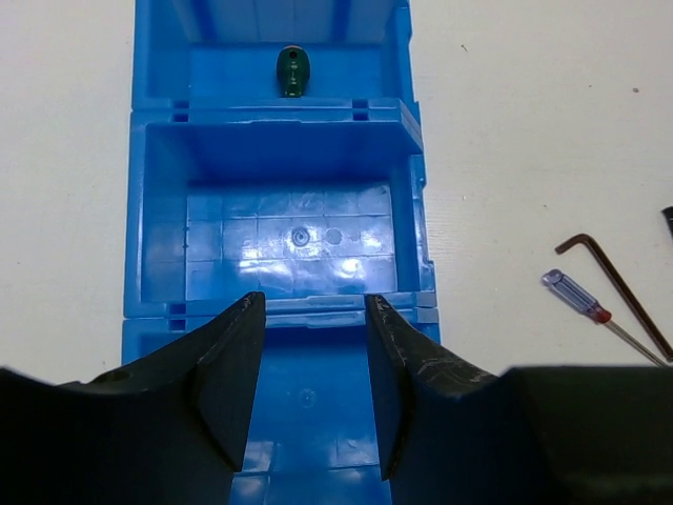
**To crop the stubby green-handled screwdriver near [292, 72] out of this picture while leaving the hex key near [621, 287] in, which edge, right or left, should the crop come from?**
left

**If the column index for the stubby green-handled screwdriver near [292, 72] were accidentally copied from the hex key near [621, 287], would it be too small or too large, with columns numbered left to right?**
too large

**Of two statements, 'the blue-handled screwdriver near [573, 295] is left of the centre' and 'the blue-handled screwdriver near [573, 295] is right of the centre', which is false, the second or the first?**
the first

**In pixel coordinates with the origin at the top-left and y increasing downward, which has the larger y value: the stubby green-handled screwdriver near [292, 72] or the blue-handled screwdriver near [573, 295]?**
the blue-handled screwdriver

